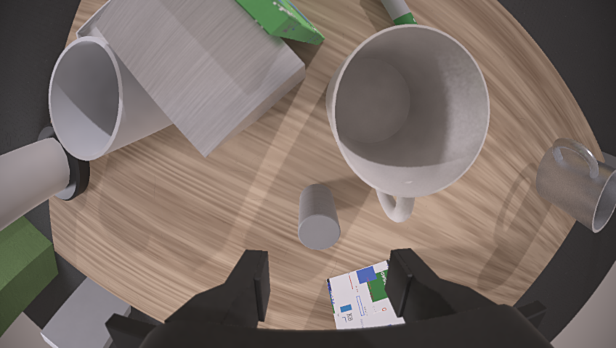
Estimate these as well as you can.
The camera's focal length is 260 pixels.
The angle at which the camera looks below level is 71°.
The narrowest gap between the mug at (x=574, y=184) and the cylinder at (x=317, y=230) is 22.8 cm.
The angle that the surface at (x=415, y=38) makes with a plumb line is 2°.
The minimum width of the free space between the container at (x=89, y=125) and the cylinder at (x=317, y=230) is 11.4 cm.
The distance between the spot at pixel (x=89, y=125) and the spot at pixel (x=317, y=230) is 17.4 cm.
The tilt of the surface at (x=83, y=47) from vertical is 0°.
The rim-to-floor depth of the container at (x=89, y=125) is 8.7 cm.
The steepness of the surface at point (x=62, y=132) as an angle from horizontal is 89°.
